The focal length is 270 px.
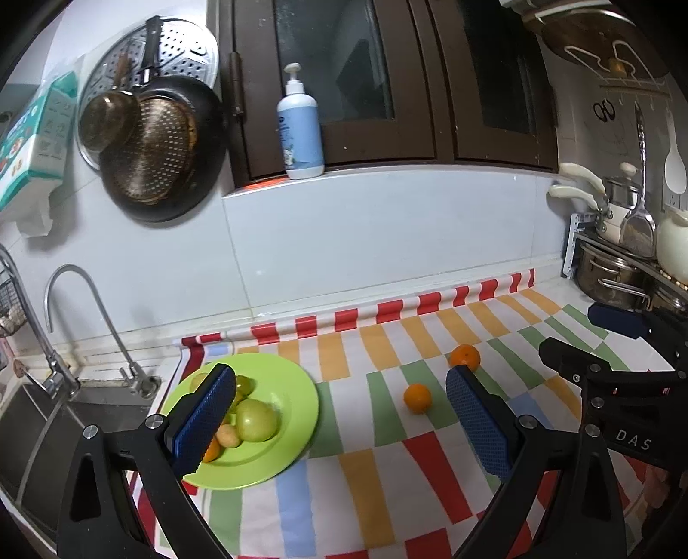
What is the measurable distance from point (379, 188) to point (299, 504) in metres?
0.414

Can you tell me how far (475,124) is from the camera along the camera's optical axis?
40.0 cm

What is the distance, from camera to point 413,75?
13.79 inches

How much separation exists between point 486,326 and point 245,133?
1.696 feet

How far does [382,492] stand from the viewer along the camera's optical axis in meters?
0.193

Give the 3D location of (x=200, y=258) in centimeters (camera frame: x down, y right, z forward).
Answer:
(-5.4, -22.2, 37.3)

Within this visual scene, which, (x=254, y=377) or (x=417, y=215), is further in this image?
(x=417, y=215)

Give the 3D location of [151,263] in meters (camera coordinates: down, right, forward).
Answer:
(-0.048, -0.318, 0.358)

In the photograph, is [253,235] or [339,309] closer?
[253,235]

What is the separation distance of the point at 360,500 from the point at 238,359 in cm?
26.9

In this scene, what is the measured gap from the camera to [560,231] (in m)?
0.467

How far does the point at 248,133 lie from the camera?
362 mm

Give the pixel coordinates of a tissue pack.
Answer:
(35,142)

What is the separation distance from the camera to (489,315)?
420 mm

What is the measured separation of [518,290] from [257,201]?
0.530 meters

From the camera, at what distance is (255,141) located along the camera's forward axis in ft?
1.217

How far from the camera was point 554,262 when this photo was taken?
48.5cm

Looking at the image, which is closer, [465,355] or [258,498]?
[258,498]
